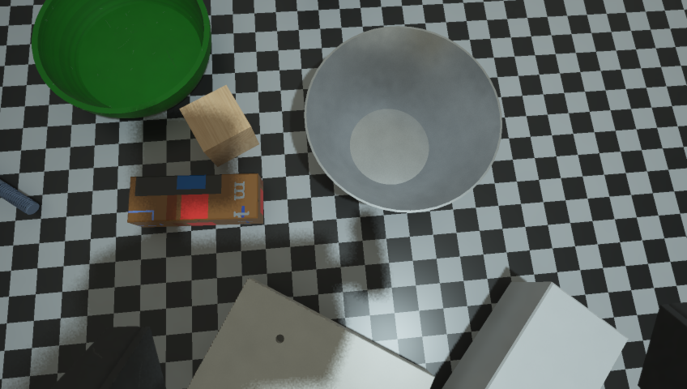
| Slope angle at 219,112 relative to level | 0 deg |
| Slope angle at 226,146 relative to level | 90 deg |
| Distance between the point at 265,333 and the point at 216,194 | 9.9 cm |
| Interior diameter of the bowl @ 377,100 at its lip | 12.4 cm |
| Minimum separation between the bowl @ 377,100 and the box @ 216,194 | 5.1 cm |
